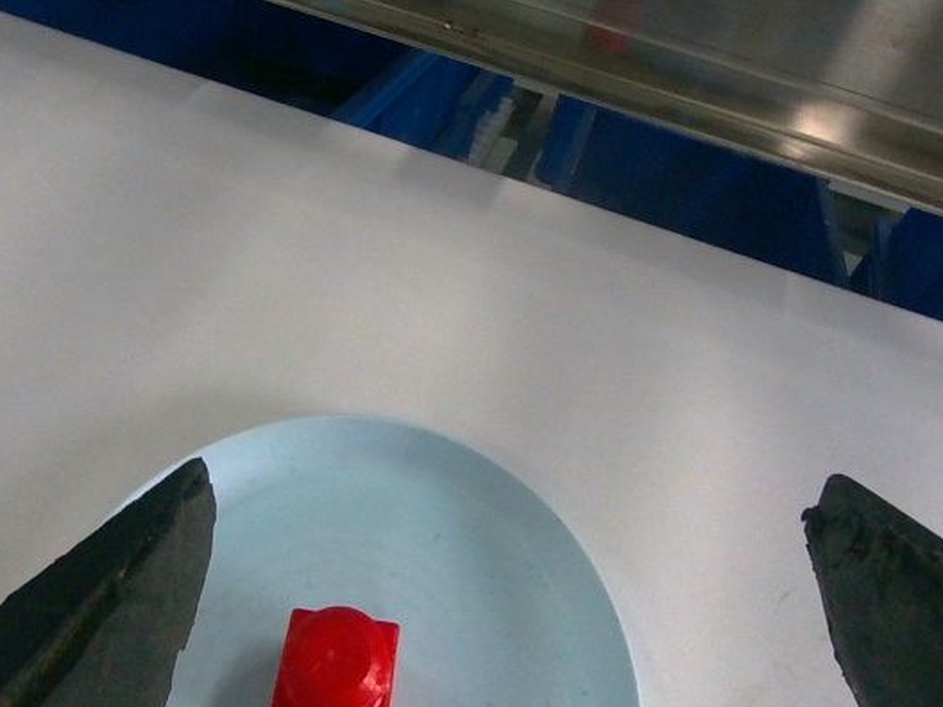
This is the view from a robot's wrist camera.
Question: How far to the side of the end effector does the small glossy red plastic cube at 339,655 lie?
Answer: left by 0.040m

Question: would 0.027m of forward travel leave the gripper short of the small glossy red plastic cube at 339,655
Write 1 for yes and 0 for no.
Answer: 1

